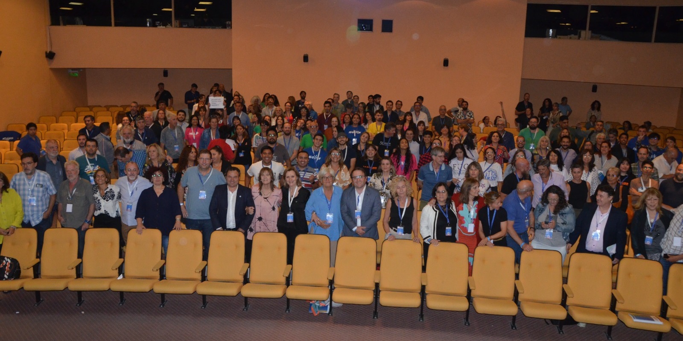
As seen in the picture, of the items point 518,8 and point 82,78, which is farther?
point 82,78

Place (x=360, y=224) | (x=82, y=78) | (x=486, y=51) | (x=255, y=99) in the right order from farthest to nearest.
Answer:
(x=82, y=78) > (x=486, y=51) > (x=255, y=99) > (x=360, y=224)

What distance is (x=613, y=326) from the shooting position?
15.8ft

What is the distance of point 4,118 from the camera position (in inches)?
444

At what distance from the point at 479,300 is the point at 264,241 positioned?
2.26 m

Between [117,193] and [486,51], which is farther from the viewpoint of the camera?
[486,51]

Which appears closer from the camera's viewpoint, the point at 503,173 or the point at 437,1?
the point at 503,173

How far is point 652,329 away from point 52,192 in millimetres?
6452

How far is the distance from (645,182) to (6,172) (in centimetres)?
881

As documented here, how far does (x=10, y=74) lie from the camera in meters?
11.4

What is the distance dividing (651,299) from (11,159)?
957cm

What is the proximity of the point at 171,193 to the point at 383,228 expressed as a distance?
93.5 inches

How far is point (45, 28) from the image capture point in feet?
41.6

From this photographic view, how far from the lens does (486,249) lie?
16.3ft

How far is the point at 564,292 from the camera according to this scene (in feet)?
16.0

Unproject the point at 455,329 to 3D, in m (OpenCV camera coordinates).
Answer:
(1.11, 1.55, 4.78)

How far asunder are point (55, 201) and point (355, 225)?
357 centimetres

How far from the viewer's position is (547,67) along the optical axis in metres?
12.8

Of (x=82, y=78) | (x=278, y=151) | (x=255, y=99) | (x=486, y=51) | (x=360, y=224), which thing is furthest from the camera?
(x=82, y=78)

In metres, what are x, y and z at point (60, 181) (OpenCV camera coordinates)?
(-3.62, 0.14, 6.30)

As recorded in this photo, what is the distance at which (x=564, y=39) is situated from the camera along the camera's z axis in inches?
504

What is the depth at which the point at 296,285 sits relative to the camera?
504cm

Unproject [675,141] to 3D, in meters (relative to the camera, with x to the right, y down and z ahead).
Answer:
(5.28, -0.46, 7.74)
